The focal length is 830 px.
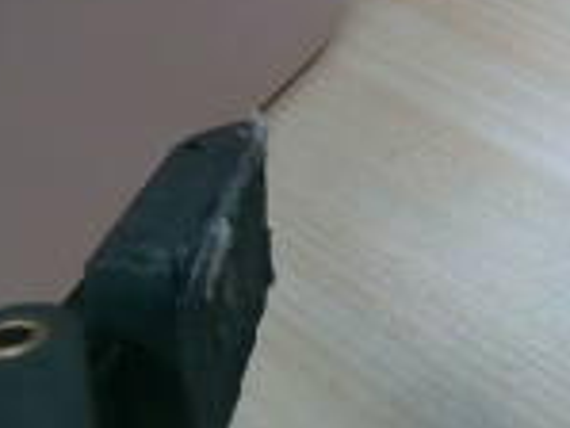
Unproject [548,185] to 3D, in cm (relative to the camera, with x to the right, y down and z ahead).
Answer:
(5.2, -0.6, 15.8)

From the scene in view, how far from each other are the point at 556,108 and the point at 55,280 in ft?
0.336

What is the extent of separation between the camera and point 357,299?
155 mm

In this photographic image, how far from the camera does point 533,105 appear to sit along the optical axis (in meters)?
0.168

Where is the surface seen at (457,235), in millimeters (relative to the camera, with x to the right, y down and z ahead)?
(33, 4, 157)

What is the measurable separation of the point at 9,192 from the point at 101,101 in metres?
0.021

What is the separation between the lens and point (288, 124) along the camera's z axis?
179 millimetres

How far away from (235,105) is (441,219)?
0.159 ft

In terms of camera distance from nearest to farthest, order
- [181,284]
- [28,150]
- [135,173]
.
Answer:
[181,284] < [28,150] < [135,173]

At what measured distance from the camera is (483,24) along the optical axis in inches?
7.15

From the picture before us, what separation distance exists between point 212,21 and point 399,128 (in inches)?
1.78

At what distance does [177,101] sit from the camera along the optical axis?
0.159 meters

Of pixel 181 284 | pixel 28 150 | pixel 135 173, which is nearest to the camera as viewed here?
pixel 181 284

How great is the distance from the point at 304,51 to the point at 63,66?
6.1 cm

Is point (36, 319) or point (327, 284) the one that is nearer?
point (36, 319)

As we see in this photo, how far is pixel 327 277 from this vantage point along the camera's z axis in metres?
0.159

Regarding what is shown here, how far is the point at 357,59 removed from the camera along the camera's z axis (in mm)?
184

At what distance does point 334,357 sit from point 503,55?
7.5 centimetres

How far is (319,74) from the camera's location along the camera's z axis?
184mm

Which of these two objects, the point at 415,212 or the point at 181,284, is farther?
the point at 415,212

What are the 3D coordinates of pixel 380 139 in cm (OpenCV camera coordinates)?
(2.0, -1.6, 17.2)

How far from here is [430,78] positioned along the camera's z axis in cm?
17.7

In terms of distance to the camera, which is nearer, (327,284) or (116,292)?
(116,292)
